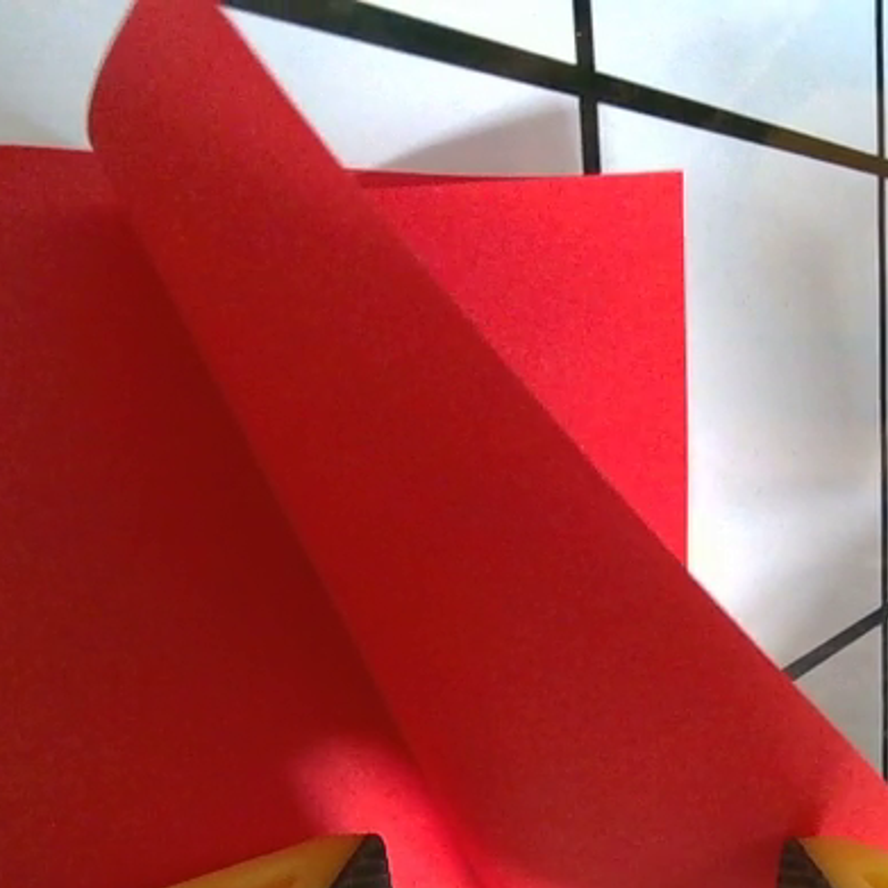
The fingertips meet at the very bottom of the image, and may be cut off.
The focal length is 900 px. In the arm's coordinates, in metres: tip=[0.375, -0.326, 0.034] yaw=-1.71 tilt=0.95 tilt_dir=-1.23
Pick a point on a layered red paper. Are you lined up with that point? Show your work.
Layered red paper: at (269, 464)
Going straight down, the gripper lands at: (534, 860)
Offset right in the image ≈ -0.022 m
Offset up in the image ≈ 0.043 m
Image right, in the arm's axes = (cos(yaw), sin(yaw)) = (cos(-1.71), sin(-1.71)) = (-0.139, -0.990)
Image up, in the arm's axes = (-sin(yaw), cos(yaw)) = (0.990, -0.139)
Move = offset right · image right + offset up · image up = -0.022 · (-0.139, -0.990) + 0.043 · (0.990, -0.139) = (0.046, 0.016) m
Target = tip + move = (0.375, -0.326) + (0.046, 0.016) = (0.421, -0.310) m
Length of the move = √(0.046² + 0.016²) = 0.049 m
Lined up (within 0.02 m)? 0.049 ≥ 0.02, so no
